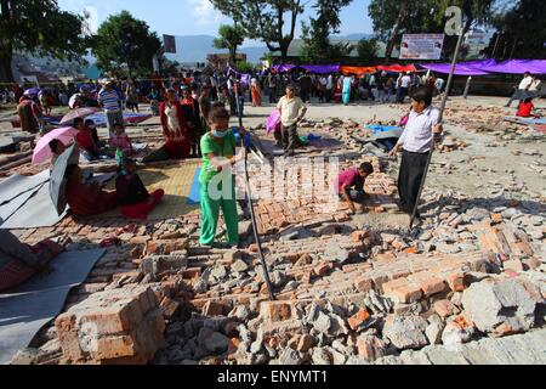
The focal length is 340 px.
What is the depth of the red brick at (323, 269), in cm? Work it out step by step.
Edges: (313, 269), (331, 269)
Real span: about 18.1 cm
Span in pixels = 331 - 313 = 18 px
Depth = focal length * real span / span in pixels = 340 * 18.1 / 18 = 341.9 cm
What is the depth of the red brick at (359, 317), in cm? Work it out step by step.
Edges: (349, 326), (368, 310)
Real span: about 20.0 cm
Span in pixels = sqrt((368 - 349)^2 + (326 - 310)^2) = 25 px
Depth = focal length * real span / span in pixels = 340 * 20.0 / 25 = 272.0 cm
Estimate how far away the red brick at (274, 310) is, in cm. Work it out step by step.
Edges: (260, 311), (292, 311)
Real span: about 26.2 cm
Span in pixels = 292 - 260 = 32 px
Depth = focal length * real span / span in pixels = 340 * 26.2 / 32 = 278.4 cm
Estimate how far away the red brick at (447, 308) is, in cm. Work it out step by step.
Edges: (433, 309), (458, 309)
Real span: about 20.7 cm
Span in pixels = 458 - 433 = 25 px
Depth = focal length * real span / span in pixels = 340 * 20.7 / 25 = 281.5 cm
